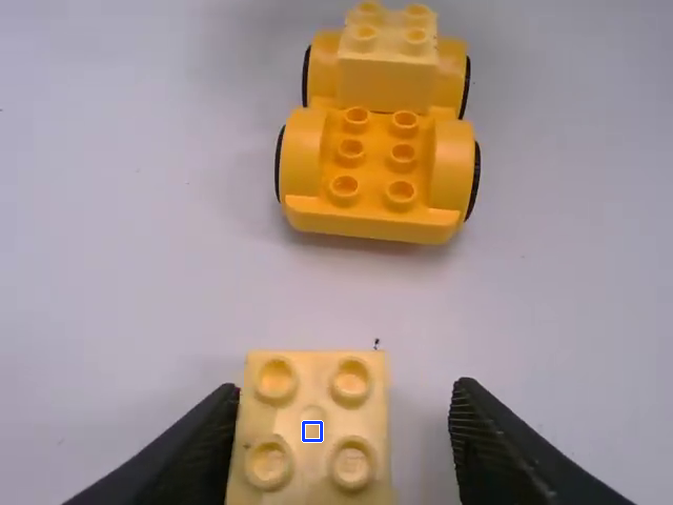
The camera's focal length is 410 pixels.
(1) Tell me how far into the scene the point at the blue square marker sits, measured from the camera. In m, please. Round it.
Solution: That's 0.08 m.
